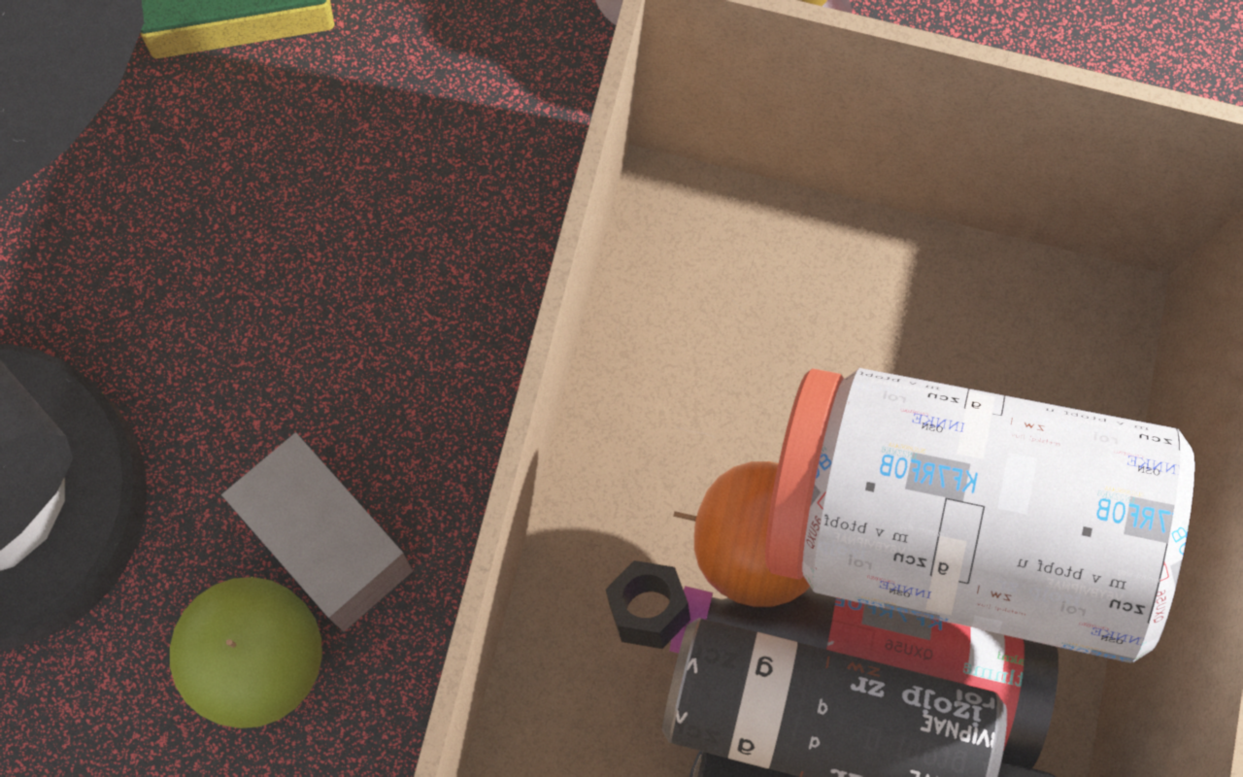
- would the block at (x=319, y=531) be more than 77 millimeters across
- nope
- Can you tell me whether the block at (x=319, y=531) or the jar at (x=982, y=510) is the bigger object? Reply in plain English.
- The jar, I'd say.
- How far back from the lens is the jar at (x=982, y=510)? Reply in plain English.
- 584 millimeters, roughly.
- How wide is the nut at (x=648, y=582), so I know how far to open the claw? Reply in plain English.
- About 32 millimeters, judging by the image.
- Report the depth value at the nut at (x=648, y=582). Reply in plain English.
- It's about 717 millimeters away.
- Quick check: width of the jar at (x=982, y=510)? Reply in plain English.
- Something like 87 millimeters.
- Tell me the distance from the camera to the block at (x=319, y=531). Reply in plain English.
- The camera is 727 millimeters from the block at (x=319, y=531).
